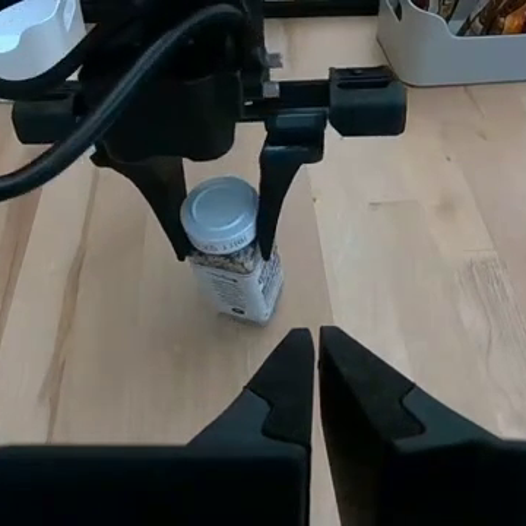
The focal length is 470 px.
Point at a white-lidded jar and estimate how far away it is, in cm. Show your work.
Position in the image: (240, 278)
Endpoints: (193, 267), (257, 244)
Size in the image = sqrt((257 - 193)**2 + (267 - 244)**2) = 68 px
True size ~ 4.1 cm
Distance from the camera = focal length * true size / size in the image = 470 * 4.1 / 68 = 28.3 cm
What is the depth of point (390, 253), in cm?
37.5
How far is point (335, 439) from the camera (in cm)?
8.4
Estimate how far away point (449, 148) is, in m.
0.446
